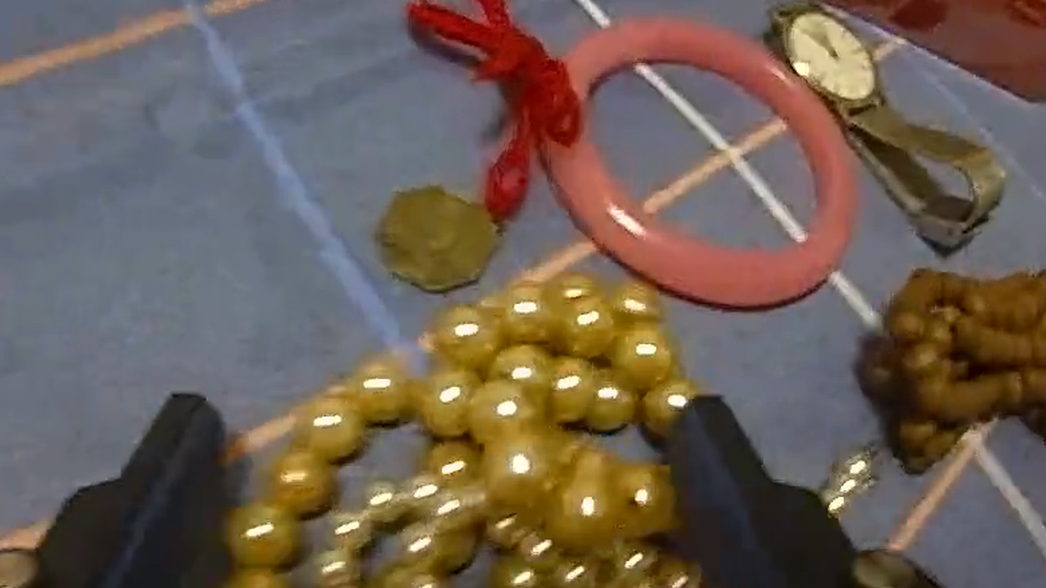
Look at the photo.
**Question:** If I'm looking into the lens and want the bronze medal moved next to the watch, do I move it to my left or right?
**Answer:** left

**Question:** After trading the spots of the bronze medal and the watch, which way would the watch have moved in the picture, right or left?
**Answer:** left

